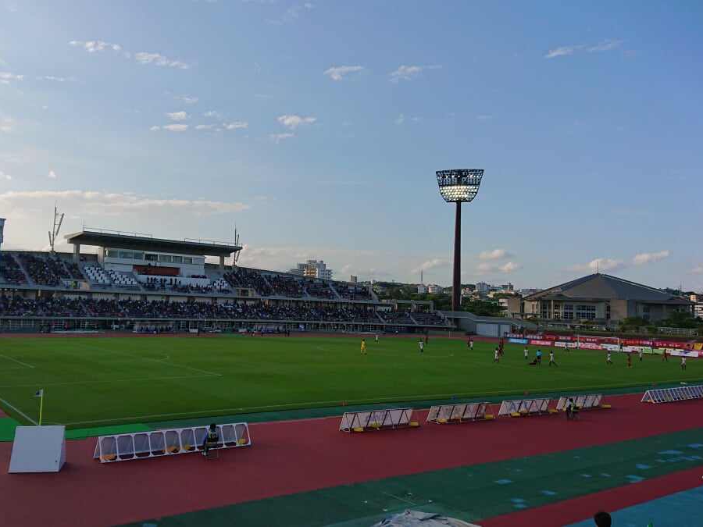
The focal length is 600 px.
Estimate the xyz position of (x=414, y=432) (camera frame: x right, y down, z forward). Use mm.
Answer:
(2233, 6079, 21683)

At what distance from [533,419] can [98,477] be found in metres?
17.3

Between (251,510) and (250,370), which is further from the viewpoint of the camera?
(250,370)

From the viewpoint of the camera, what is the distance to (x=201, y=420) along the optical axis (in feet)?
72.4

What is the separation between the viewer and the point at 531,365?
48467mm

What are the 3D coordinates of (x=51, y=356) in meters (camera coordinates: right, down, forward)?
(-21.41, 6.66, 41.02)

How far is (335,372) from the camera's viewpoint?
38.3 metres

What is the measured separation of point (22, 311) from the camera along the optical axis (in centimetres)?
6750

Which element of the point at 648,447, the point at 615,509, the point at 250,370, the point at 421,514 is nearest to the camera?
the point at 421,514

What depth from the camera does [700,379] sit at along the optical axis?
42.8 metres

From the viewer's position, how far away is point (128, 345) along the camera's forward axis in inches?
2072

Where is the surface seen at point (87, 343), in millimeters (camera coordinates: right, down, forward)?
(-24210, 7384, 52802)

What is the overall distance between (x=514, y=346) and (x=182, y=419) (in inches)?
2391

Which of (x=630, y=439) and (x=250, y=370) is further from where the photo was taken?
(x=250, y=370)

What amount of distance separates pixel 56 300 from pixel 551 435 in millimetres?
67050

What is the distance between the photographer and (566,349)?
69.6 metres

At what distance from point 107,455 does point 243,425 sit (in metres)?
4.39

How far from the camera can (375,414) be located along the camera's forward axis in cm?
2167

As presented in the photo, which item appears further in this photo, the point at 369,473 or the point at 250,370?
the point at 250,370

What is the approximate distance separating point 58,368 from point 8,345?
57.9 feet

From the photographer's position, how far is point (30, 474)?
14.5 meters

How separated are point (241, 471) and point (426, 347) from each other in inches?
2069

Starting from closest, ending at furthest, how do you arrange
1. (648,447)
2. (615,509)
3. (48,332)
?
(615,509) → (648,447) → (48,332)
